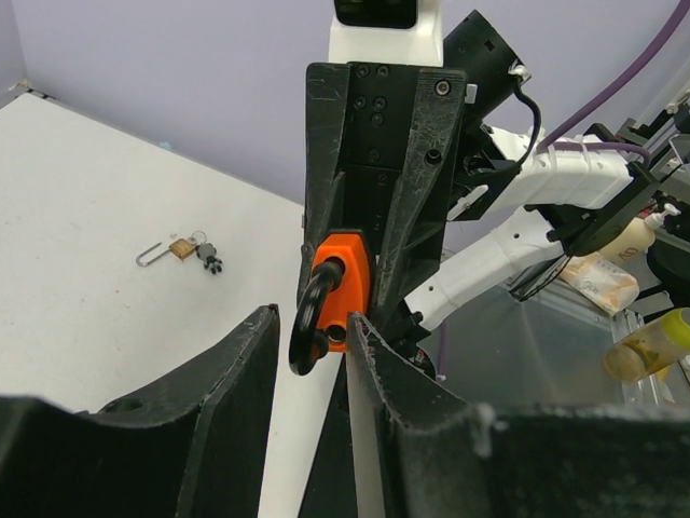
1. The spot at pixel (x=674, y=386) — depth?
214.3 cm
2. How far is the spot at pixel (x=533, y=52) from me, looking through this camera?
69.0 cm
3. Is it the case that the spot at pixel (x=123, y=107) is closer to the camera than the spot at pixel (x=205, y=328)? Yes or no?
no
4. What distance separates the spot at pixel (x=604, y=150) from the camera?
47.7 cm
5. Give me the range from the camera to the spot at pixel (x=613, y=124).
75.5 cm
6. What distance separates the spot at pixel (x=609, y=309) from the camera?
95.5 cm
